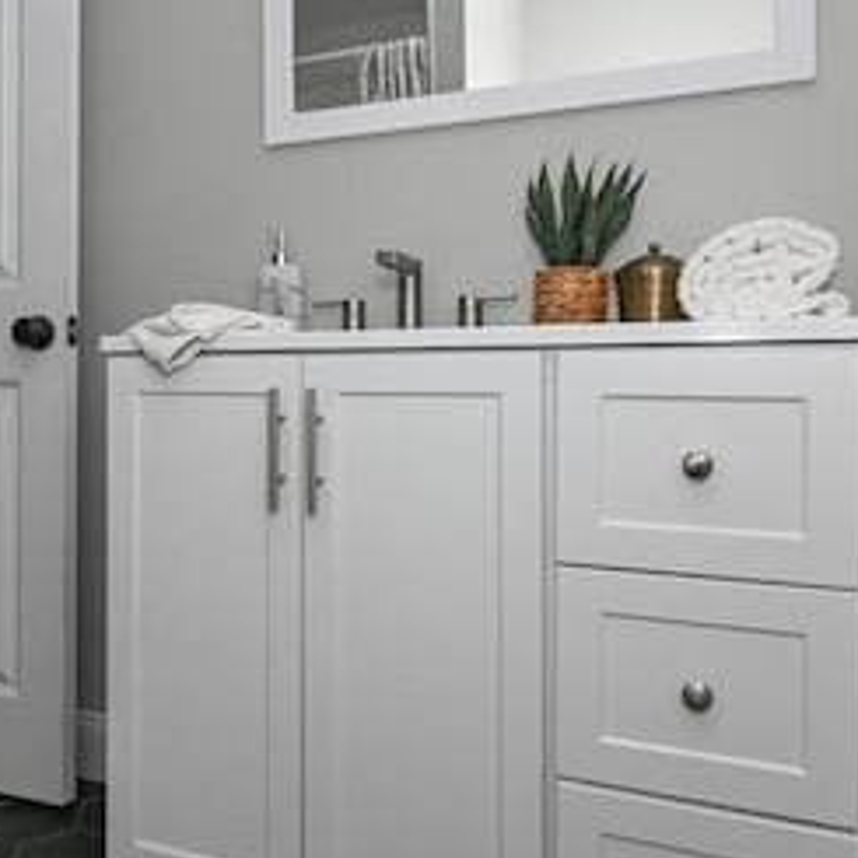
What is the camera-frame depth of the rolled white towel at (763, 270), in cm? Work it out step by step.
Opposite edges: (679, 301), (850, 299)
Real size parallel to the image plane ~ 22.4 cm
Size in pixels = sqrt((850 - 679)**2 + (301 - 299)**2) = 171 px
Focal length ~ 900 px
Depth = focal length * real size / size in pixels = 900 * 22.4 / 171 = 117.9 cm
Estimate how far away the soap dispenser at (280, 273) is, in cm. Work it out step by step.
Opposite edges: (280, 230), (280, 318)
Real size parallel to the image plane ~ 16.1 cm
Size in pixels = 318 - 230 = 88 px
Depth = focal length * real size / size in pixels = 900 * 16.1 / 88 = 164.7 cm
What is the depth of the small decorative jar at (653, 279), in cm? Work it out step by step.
Opposite edges: (648, 244), (648, 323)
Real size parallel to the image plane ~ 11.6 cm
Size in pixels = 323 - 244 = 79 px
Depth = focal length * real size / size in pixels = 900 * 11.6 / 79 = 132.2 cm
